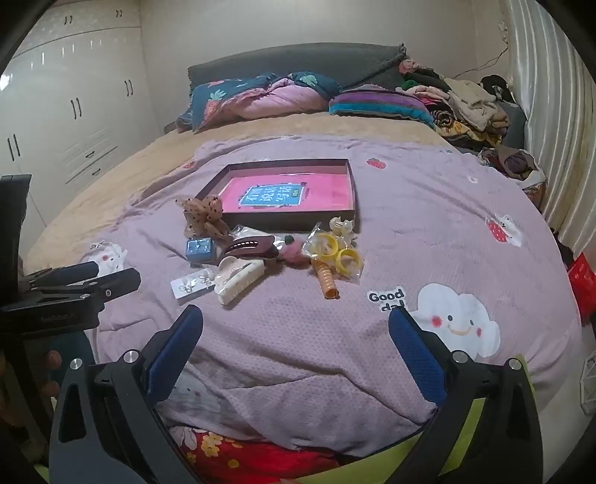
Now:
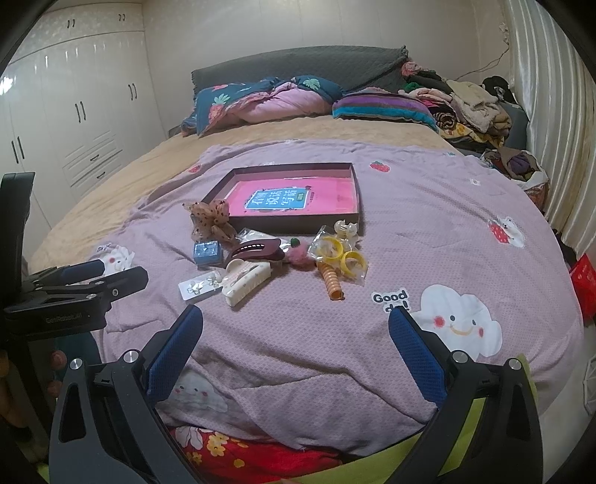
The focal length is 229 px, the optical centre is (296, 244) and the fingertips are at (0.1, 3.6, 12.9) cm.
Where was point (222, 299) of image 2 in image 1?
[215, 297]
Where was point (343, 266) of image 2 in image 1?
[339, 264]
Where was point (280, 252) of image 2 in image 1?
[274, 249]
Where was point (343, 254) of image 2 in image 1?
[338, 251]
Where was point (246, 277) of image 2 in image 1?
[239, 275]
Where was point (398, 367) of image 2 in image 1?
[394, 367]
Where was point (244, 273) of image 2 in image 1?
[237, 271]
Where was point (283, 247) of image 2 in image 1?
[277, 244]
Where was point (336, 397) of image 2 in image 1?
[330, 398]
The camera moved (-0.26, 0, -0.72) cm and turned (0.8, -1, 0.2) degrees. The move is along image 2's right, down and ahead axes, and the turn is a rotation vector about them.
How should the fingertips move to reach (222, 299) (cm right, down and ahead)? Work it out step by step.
Same point in image 1: (215, 297)
Lens distortion: small
Without the rotation = (215, 297) rotated by (-0.8, 1, -0.2) degrees = (219, 300)
Disparity in x = 219 - 222 = -3 px, too small to triangulate
Depth by eye ≈ 28.7 cm
Right of the camera ≈ -9.7 cm
Down from the camera ≈ 7.3 cm
From the fingertips = (right, down, depth) - fingertips = (-9.7, 7.3, 28.7) - (0.1, 3.6, 12.9) = (-9.8, 3.7, 15.8) cm
Is that point where the fingertips would close? no
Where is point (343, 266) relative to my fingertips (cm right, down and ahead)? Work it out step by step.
Same point in image 1: (339, 264)
Lens distortion: small
Without the rotation = (339, 264) rotated by (-0.8, 1, -0.2) degrees = (343, 267)
Disparity in y = 267 - 266 = 1 px, too small to triangulate
Depth by eye ≈ 28.9 cm
Right of the camera ≈ 6.1 cm
Down from the camera ≈ 2.9 cm
From the fingertips = (right, down, depth) - fingertips = (6.1, 2.9, 28.9) - (0.1, 3.6, 12.9) = (6.0, -0.7, 16.0) cm
Is that point where the fingertips would close? no
